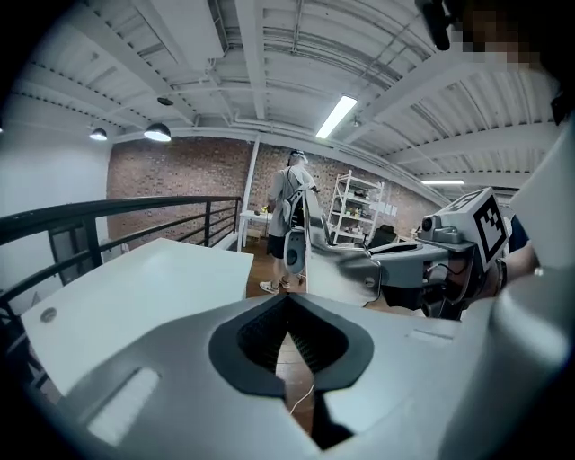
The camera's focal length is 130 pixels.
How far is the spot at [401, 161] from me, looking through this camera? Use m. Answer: approximately 2.612 m
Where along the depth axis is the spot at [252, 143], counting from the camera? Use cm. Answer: approximately 297.1 cm
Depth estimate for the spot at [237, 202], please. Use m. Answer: approximately 3.046 m
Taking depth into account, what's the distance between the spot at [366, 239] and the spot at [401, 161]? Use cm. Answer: approximately 221.6 cm
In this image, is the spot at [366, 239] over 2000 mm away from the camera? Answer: yes
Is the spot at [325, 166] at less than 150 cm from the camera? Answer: no
